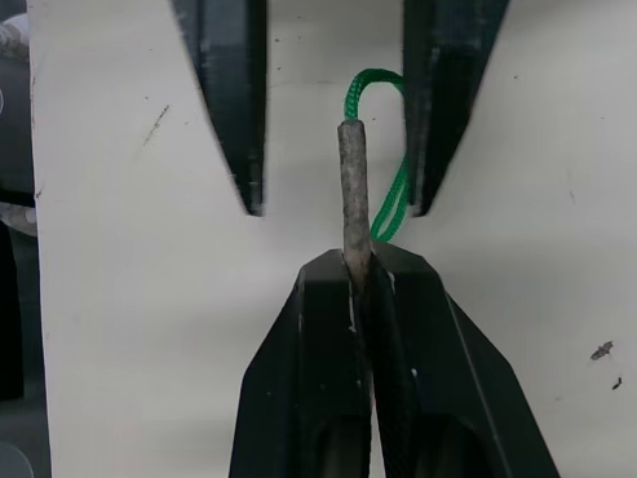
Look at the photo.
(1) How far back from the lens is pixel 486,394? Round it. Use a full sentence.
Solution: Along the camera's viewing axis, pixel 486,394 is 6 cm out.
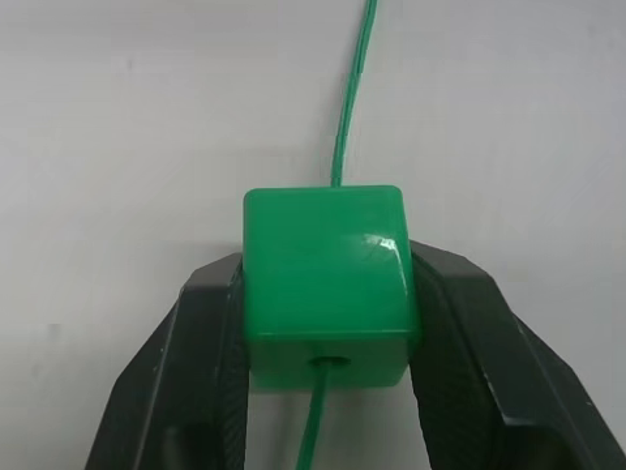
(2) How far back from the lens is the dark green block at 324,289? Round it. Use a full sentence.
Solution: Along the camera's viewing axis, the dark green block at 324,289 is 8 cm out.
